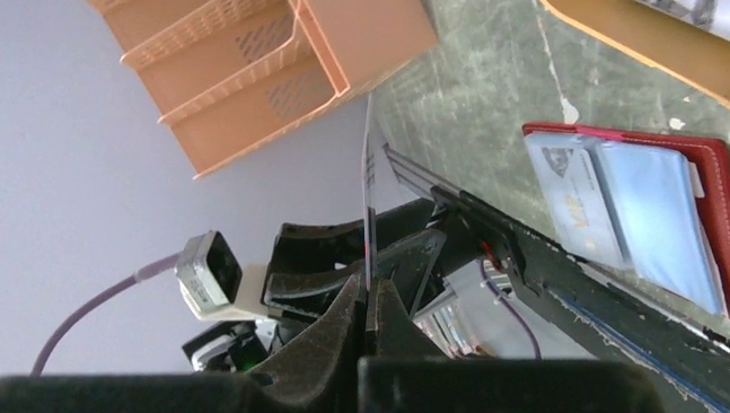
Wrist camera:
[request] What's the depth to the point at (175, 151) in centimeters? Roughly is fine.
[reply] approx. 74 centimetres
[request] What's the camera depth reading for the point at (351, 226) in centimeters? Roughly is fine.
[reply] approx. 38 centimetres
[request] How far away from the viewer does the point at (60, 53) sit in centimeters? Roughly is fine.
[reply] approx. 67 centimetres
